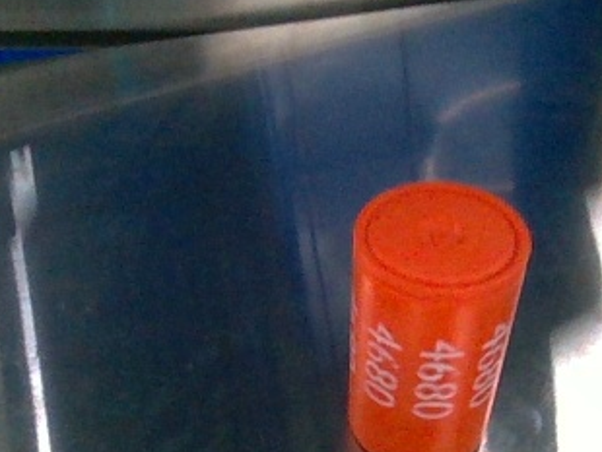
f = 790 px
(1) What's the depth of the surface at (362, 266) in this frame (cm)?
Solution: Approx. 22.2 centimetres
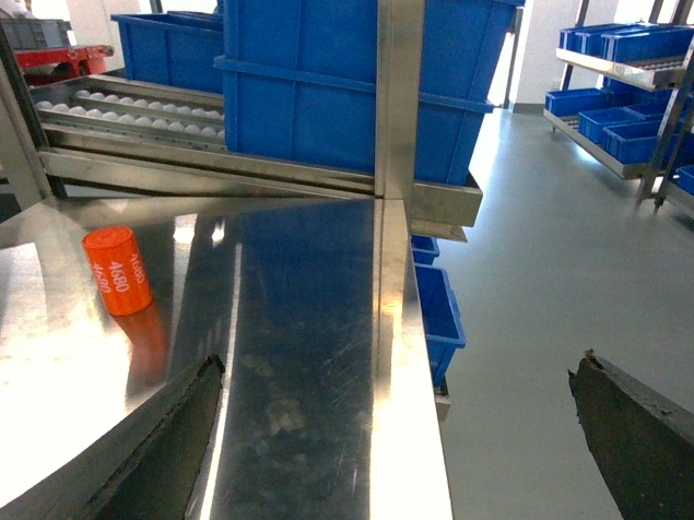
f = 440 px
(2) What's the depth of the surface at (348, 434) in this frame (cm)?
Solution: Approx. 33.0 centimetres
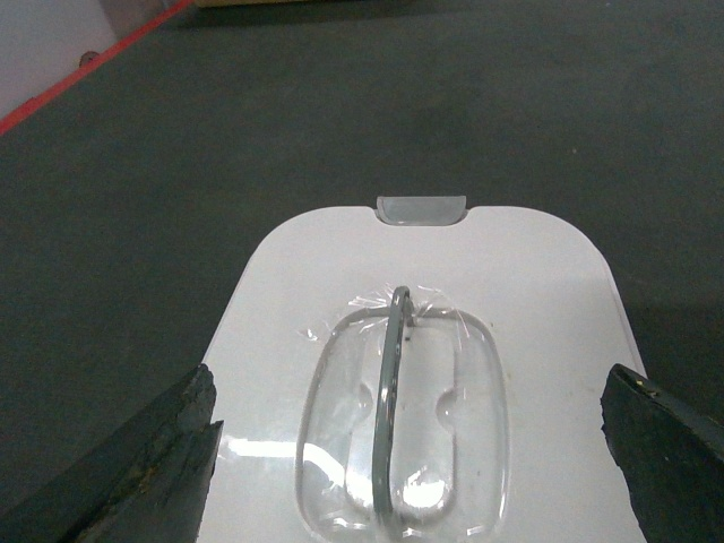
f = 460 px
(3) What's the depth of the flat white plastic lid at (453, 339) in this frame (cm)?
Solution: Approx. 25.0 centimetres
